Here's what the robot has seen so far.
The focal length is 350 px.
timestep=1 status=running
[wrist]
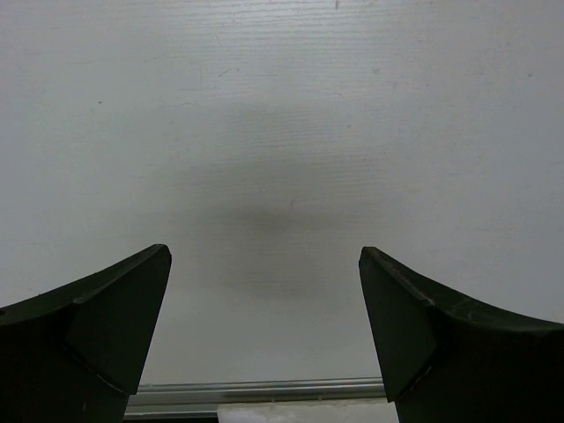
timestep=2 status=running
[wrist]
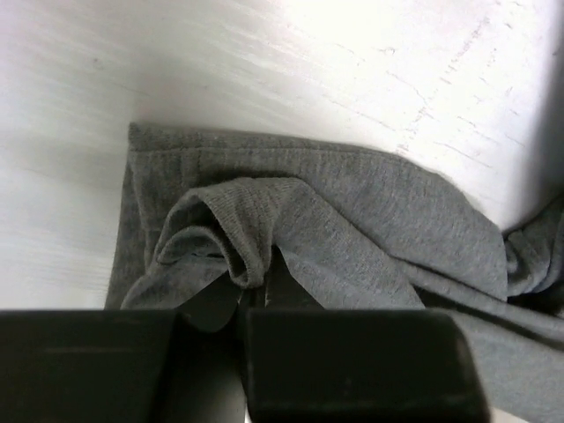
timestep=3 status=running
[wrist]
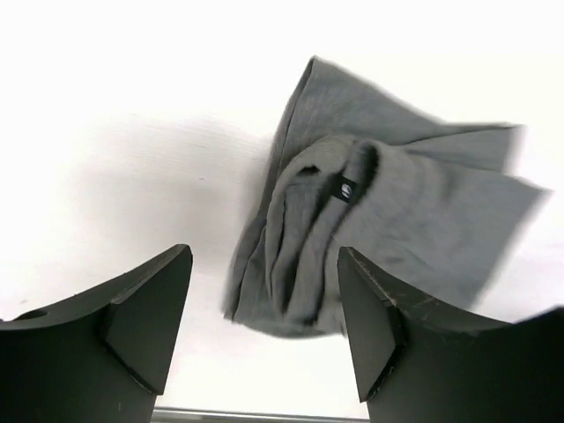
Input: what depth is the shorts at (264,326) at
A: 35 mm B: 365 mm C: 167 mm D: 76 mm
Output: B: 365 mm
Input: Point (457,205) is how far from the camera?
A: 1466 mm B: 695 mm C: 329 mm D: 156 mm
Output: C: 329 mm
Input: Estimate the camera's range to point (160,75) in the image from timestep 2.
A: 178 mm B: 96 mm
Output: B: 96 mm
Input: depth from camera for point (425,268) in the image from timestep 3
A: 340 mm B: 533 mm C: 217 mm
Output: A: 340 mm
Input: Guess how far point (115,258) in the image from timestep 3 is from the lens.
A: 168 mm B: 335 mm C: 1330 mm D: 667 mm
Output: B: 335 mm
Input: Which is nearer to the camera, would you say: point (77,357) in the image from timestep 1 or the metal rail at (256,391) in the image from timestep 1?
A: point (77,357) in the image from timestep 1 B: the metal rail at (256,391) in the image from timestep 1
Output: A: point (77,357) in the image from timestep 1
